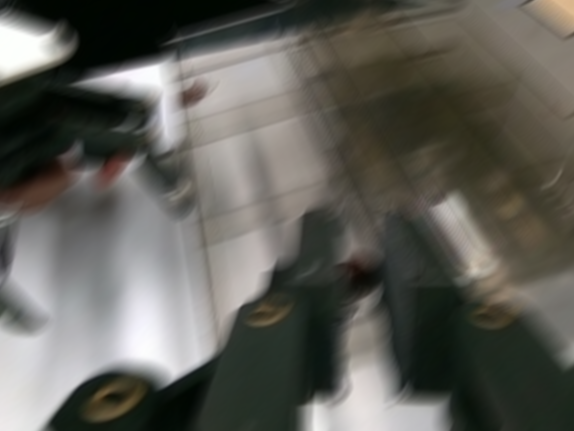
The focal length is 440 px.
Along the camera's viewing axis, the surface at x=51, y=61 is 18.7cm out.
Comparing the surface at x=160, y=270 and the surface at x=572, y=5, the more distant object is the surface at x=572, y=5.
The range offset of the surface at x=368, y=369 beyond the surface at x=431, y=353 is 15.1cm.
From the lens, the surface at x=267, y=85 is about 32.5cm away.
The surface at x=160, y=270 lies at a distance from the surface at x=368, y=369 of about 14.3cm.
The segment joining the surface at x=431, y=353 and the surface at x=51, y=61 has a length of 18.9cm.
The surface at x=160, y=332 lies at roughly 25.9cm from the camera.
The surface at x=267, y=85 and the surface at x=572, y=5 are 32.8cm apart.
